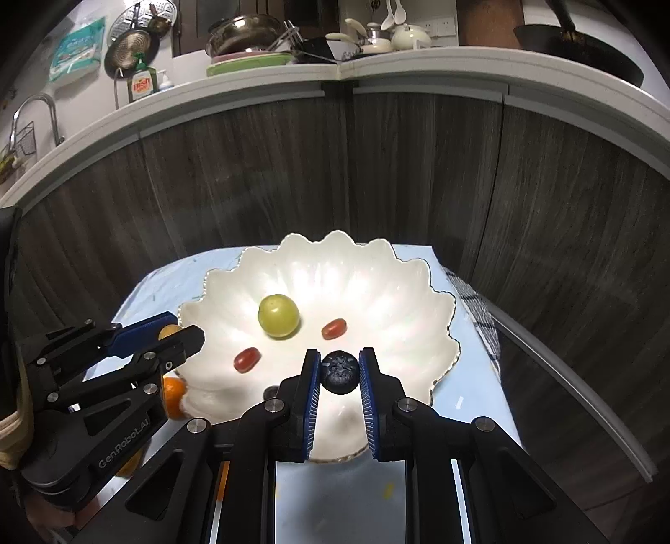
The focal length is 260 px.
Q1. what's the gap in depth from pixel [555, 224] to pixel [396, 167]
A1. roughly 219 mm

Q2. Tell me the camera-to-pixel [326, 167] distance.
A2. roughly 565 mm

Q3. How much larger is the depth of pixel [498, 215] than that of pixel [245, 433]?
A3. roughly 246 mm

